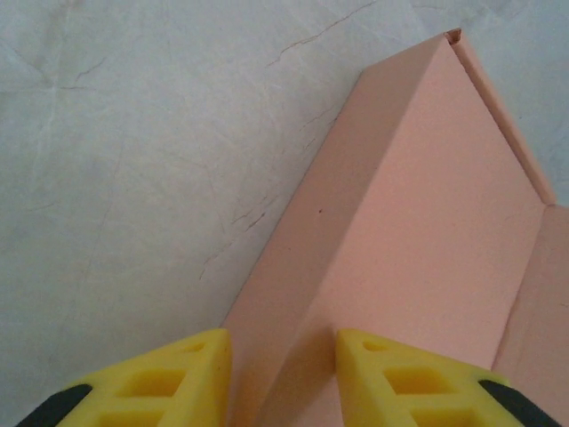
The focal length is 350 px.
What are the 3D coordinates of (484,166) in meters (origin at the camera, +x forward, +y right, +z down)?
(0.129, 0.076, -0.018)

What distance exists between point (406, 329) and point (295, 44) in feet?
0.351

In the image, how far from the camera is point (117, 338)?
10.0cm

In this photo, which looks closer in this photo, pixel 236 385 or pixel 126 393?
pixel 126 393

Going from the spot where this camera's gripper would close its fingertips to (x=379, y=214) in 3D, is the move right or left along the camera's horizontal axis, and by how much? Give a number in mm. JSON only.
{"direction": "right", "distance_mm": 28}

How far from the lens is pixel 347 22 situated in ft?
0.464

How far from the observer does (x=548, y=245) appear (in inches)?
6.11

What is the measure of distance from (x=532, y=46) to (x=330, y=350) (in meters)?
0.256

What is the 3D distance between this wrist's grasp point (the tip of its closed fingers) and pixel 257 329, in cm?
1.1

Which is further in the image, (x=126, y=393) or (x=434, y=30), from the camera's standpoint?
(x=434, y=30)

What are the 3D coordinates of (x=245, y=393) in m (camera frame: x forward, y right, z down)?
(0.090, -0.009, 0.047)

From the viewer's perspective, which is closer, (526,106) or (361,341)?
(361,341)

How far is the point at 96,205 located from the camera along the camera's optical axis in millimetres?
95

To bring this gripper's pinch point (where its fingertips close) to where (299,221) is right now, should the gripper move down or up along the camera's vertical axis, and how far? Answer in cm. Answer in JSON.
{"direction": "up", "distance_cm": 3.3}

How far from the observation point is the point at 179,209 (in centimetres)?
10.8

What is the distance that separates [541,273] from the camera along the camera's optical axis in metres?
0.153

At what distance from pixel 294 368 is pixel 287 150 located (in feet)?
0.244

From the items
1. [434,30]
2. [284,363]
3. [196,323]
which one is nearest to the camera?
[284,363]

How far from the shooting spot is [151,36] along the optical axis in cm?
10.1

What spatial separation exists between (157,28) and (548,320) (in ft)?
0.608

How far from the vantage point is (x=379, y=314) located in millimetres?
104

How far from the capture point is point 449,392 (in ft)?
0.200

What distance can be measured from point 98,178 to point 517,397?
0.346 feet

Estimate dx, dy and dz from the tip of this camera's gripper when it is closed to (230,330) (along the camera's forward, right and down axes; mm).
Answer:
(18, -16, 2)

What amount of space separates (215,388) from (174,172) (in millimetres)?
62

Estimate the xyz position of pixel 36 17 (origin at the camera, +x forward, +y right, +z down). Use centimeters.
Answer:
(8.6, -6.0, -4.9)

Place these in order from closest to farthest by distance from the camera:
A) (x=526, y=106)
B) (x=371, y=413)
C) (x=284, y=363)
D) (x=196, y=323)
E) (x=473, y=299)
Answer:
(x=371, y=413) < (x=284, y=363) < (x=196, y=323) < (x=473, y=299) < (x=526, y=106)
